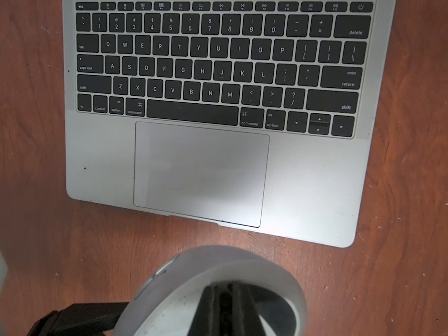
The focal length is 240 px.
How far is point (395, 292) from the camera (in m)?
0.230
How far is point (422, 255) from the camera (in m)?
0.221
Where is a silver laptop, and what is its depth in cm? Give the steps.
Location: (200, 171)
Opposite edges: (64, 100), (377, 100)
Apparent size = 377 - 64 = 313 px
Physical size ≈ 30.8 cm
Depth = focal length * physical size / apparent size = 240 * 30.8 / 313 = 23.6 cm
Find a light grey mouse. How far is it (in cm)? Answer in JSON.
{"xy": [266, 268], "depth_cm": 10.6}
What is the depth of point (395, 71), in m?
0.204
